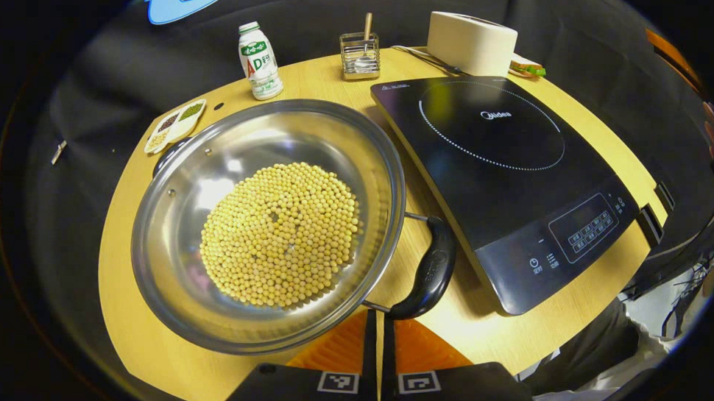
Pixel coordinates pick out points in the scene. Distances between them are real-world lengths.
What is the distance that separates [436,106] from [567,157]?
0.19m

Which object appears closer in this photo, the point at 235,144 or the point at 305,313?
the point at 305,313

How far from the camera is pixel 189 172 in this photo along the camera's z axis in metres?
0.24

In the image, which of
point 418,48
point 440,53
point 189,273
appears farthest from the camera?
point 418,48

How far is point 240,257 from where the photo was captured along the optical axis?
8.47 inches

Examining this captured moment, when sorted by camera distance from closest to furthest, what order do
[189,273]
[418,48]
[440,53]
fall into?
[189,273] < [440,53] < [418,48]

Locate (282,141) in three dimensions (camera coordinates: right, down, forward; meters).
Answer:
(-0.093, -0.082, 0.274)

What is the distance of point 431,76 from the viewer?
41.6cm

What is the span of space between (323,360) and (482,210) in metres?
0.17

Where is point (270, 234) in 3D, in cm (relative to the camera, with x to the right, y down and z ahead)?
(-8.9, 3.8, 22.8)

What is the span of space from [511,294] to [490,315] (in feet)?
0.17

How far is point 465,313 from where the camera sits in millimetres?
172

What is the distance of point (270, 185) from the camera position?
0.26 m

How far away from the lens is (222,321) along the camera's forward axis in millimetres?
157

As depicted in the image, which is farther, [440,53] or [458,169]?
[440,53]

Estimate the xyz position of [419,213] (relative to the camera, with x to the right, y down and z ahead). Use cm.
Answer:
(6.3, 1.4, 23.3)

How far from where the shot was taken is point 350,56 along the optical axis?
384mm

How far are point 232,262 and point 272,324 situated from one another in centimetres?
8.9

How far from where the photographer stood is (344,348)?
87 millimetres

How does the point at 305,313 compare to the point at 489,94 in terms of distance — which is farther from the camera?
the point at 489,94

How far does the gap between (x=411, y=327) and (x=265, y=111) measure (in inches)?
11.37

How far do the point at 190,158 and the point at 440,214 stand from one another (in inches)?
12.01

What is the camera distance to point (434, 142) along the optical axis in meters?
0.23
